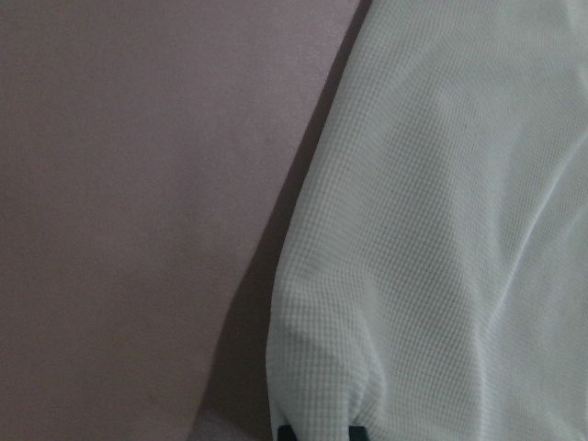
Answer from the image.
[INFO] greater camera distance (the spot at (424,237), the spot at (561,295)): The spot at (561,295)
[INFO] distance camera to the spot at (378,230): 17.7 cm
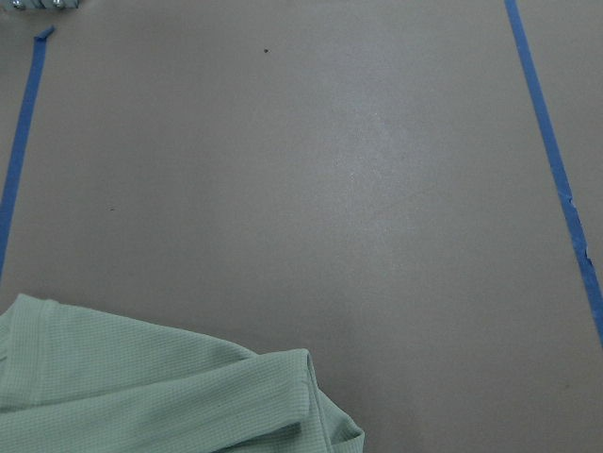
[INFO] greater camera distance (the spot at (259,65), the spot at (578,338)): The spot at (259,65)
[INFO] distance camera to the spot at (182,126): 33.2 cm
